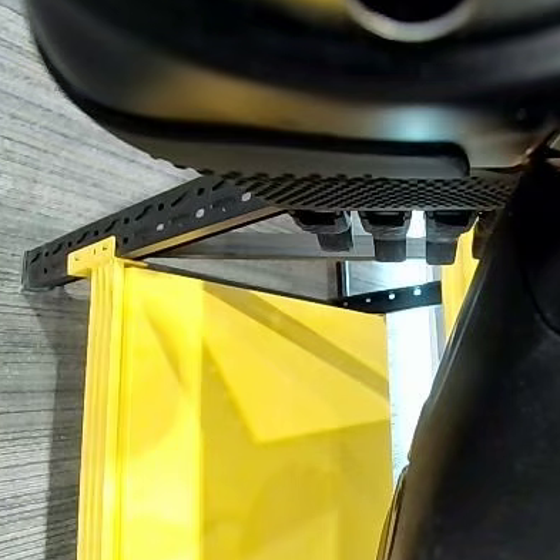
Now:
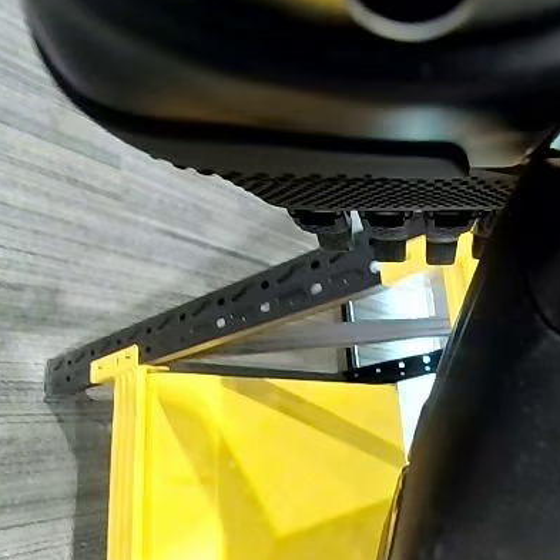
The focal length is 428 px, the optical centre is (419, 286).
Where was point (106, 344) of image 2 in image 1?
[83, 234]
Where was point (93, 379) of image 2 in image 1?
[70, 271]
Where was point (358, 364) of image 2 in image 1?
[348, 288]
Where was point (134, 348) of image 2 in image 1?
[111, 239]
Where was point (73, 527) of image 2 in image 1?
[52, 421]
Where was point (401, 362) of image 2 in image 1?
[391, 293]
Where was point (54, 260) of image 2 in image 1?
[32, 148]
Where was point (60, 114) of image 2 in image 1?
out of view
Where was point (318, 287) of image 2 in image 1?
hidden
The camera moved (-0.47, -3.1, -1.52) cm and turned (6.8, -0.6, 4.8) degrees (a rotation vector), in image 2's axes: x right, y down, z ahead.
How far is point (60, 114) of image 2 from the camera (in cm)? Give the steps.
Match in image 1: out of view, so can't triangulate
Estimated depth ≈ 61.3 cm
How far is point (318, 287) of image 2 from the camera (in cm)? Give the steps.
Match in image 1: hidden, so can't triangulate
Estimated depth ≈ 35.7 cm
